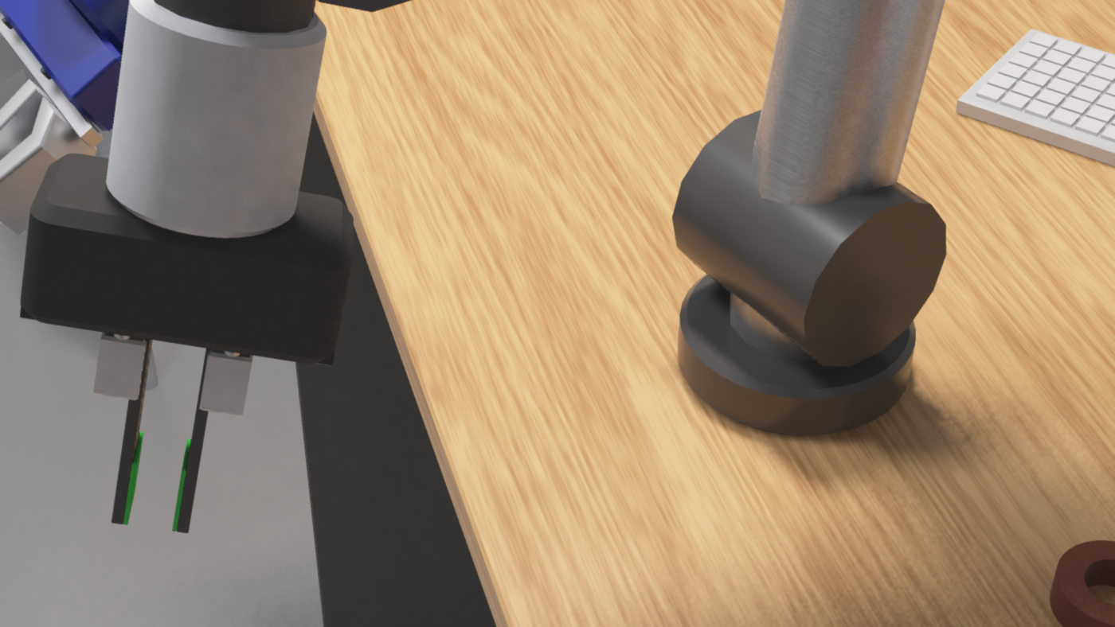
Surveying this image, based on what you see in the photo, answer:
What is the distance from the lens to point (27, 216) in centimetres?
63.9

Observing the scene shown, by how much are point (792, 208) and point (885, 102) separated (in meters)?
0.078

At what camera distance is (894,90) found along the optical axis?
3.006 ft

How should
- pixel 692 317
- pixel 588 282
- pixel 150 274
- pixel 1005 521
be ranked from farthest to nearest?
pixel 588 282, pixel 692 317, pixel 1005 521, pixel 150 274

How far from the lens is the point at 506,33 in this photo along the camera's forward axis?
137.7cm

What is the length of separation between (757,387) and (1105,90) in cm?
46.0

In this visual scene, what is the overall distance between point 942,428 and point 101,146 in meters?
1.395

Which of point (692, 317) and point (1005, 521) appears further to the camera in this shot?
point (692, 317)

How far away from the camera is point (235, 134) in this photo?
0.515 m

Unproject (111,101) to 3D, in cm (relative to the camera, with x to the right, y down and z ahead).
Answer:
(-16.1, -7.7, 63.9)

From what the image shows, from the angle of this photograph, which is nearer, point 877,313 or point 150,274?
point 150,274

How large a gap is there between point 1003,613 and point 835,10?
319 millimetres

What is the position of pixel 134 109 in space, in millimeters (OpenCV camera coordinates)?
(-124, -60, 518)

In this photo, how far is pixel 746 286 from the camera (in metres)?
0.982

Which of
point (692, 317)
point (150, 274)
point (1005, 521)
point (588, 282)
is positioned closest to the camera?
point (150, 274)

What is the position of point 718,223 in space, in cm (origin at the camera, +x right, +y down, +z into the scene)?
(9.0, -5.0, 98.6)

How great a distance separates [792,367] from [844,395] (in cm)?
3.5

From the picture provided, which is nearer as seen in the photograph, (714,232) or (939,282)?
(714,232)

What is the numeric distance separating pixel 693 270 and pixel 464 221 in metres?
0.158

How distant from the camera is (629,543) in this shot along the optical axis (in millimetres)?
943

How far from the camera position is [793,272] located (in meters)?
0.945

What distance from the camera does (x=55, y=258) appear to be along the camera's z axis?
0.529 m

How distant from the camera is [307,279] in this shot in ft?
1.771
